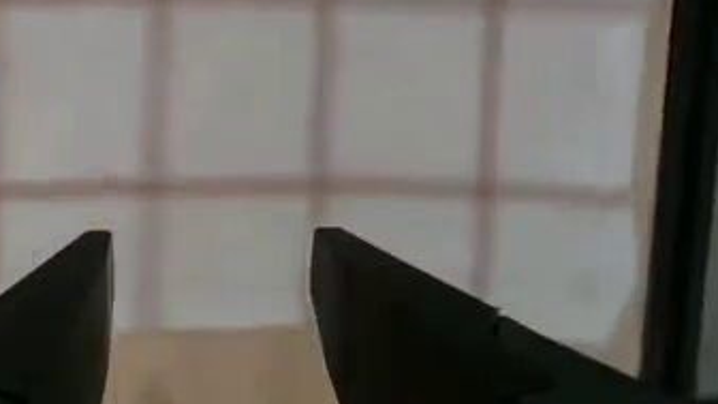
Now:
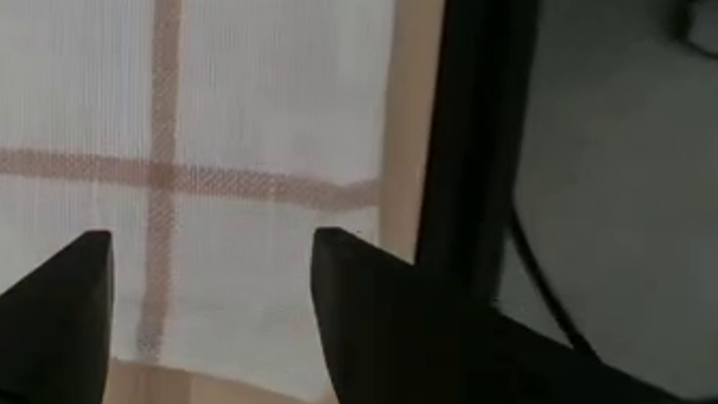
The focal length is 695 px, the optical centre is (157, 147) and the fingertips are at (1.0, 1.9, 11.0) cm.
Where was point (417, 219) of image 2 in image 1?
[652, 223]
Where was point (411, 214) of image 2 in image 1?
[648, 218]
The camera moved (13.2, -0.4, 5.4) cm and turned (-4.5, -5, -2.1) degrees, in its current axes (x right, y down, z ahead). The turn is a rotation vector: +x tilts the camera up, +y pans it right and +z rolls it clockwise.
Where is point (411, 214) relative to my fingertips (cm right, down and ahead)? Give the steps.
Match in image 1: (648, 218)
Lens distortion: small
With the camera's turn undone = (648, 218) rotated by (4.5, 5, 2.1) degrees = (739, 186)
Shift in x = 739 − 411 = 328 px
Pixels from centre = 739 − 157 = 582 px
Depth = (focal length × move right − pixels from centre × move ahead) / shift = (695 × 13.2 − 582 × 5.4) / 328 = (9174 − 3142.8) / 328 = 6031.2 / 328 = 18.4 cm
Right of the camera = (x − centre x) × depth / focal length = (411 − 157) × 18.4 / 695 = 6.7 cm
Down from the camera = (y − centre y) × depth / focal length = (214 − 147) × 18.4 / 695 = 1.8 cm
From the fingertips = (right, down, depth) − fingertips = (6.7, 1.8, 18.4) − (1.0, 1.9, 11.0) = (5.7, -0.1, 7.4) cm
Would closing now pinch that exact spot? no
